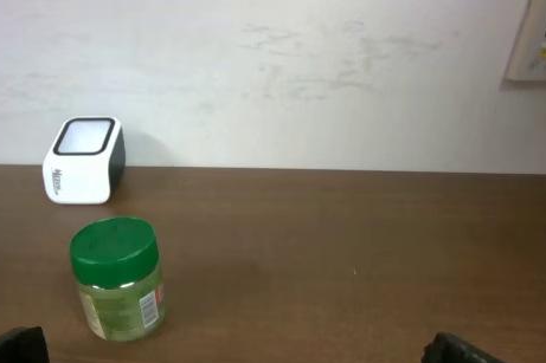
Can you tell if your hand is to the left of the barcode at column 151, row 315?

no

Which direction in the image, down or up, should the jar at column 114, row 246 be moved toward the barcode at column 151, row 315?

down

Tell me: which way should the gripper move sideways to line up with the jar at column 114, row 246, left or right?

left

